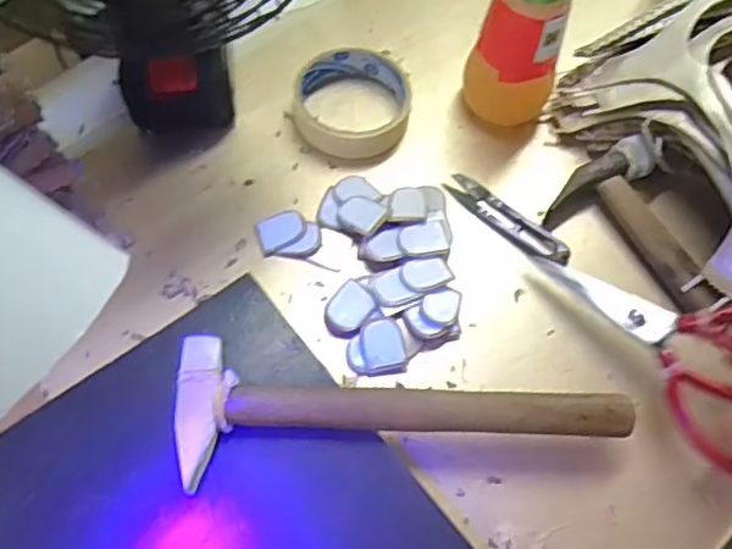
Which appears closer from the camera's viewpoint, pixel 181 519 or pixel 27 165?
pixel 181 519

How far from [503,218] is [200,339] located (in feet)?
0.731

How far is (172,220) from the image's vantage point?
0.474 metres

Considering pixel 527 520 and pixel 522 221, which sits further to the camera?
pixel 522 221

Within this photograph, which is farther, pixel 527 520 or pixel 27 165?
pixel 27 165

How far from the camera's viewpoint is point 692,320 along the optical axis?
16.23 inches

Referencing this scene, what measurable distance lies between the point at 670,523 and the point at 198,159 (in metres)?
0.387

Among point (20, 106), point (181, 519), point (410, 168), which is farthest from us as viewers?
point (410, 168)

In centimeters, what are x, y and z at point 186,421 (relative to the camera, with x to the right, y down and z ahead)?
(-9.6, 7.8, 37.0)

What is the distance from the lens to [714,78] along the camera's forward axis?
45.7cm

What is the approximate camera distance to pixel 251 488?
374 mm

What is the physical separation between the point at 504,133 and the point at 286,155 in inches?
6.51

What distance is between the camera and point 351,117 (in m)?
0.519

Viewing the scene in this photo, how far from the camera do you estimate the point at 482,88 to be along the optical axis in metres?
0.516

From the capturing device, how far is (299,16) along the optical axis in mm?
563

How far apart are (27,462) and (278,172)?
0.801ft

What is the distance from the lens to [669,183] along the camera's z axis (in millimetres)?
497

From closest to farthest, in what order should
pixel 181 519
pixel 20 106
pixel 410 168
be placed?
pixel 181 519, pixel 20 106, pixel 410 168

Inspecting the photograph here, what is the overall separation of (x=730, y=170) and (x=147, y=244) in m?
0.379

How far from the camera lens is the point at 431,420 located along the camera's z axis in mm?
383

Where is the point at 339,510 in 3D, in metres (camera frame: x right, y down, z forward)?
(-0.014, 0.126, 0.371)

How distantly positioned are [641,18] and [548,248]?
193 mm

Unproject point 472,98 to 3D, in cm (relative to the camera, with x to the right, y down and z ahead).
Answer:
(8.0, -13.2, 51.8)
